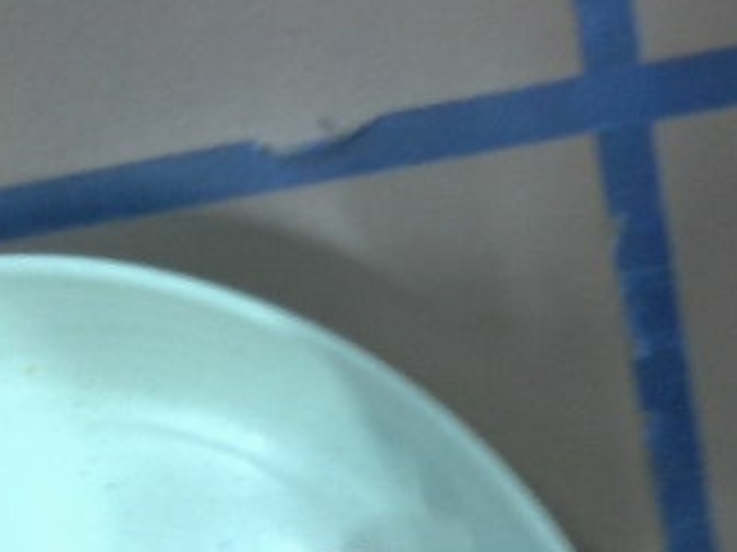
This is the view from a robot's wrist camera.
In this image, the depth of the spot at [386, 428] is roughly 18.1cm.
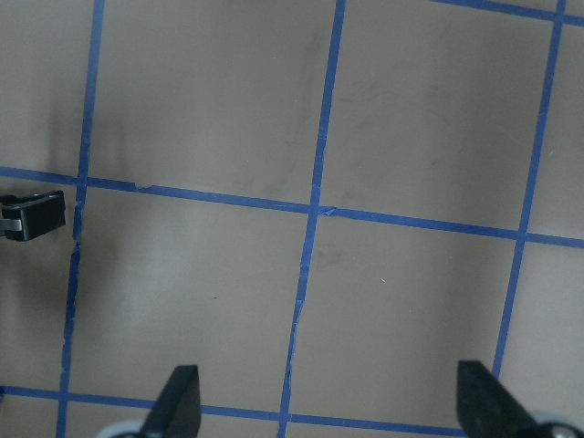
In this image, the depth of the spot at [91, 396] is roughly 45.8cm.
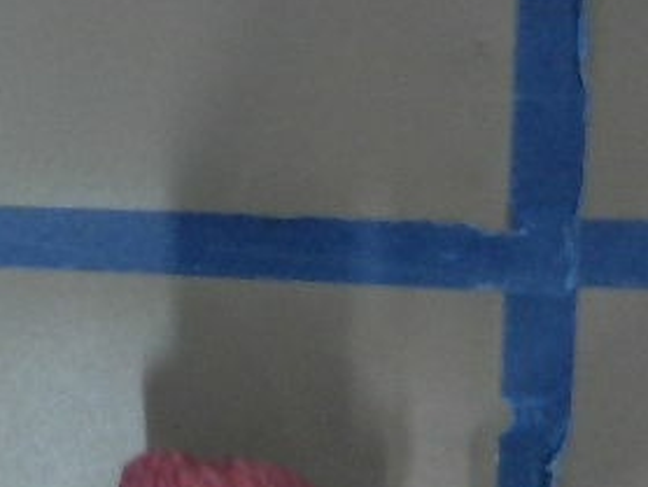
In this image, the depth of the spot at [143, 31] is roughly 15.6cm.
